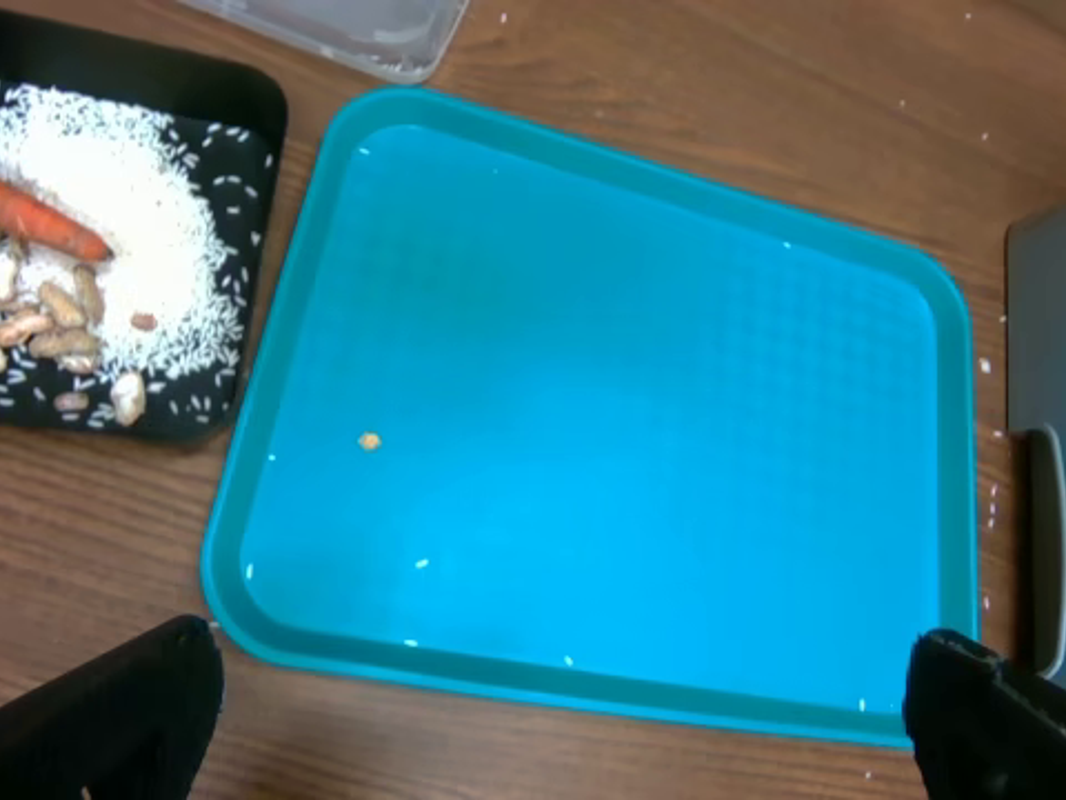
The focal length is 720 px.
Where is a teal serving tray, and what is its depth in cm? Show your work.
Pixel: (645, 525)
Edge pixels: (261, 350), (973, 559)
Span in the image = sqrt((973 - 261)^2 + (559 - 350)^2) = 742 px
Actual span ≈ 41.0 cm
Distance from the camera = focal length * actual span / span in the image = 720 * 41.0 / 742 = 39.8 cm
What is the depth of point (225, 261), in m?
0.351
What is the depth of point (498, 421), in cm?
37.2
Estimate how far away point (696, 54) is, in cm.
47.8
